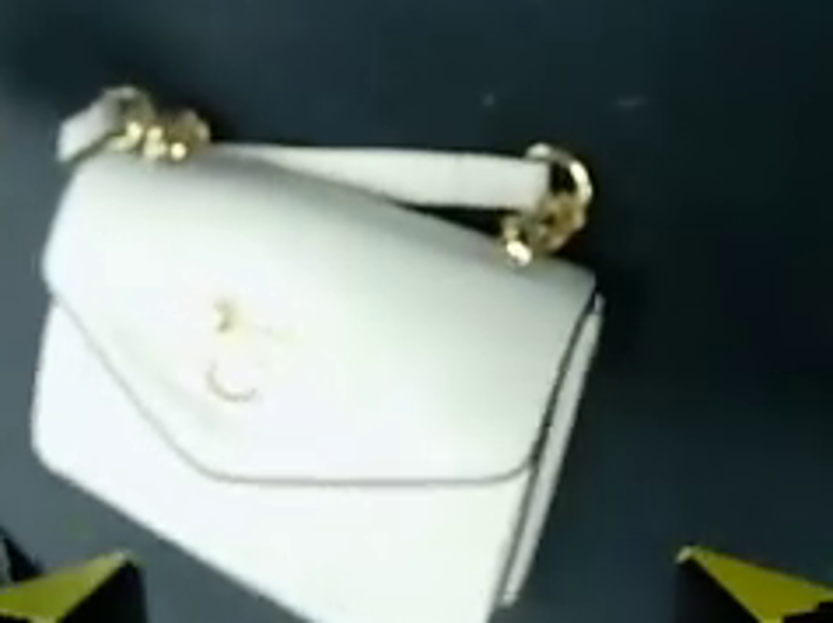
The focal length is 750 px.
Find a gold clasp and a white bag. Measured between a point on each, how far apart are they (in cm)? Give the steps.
Gold clasp: at (530, 232), depth ≈ 22.1 cm
White bag: at (320, 383), depth ≈ 22.0 cm
Offset across the image ≈ 7.7 cm
Depth offset = 22.1 - 22.0 = 0.1 cm
Total distance = sqrt(offset across the image^2 + depth offset^2) = sqrt(7.7^2 + 0.1^2) = 7.7 cm
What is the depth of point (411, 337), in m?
0.208
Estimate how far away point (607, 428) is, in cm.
24.2
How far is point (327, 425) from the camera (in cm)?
22.0
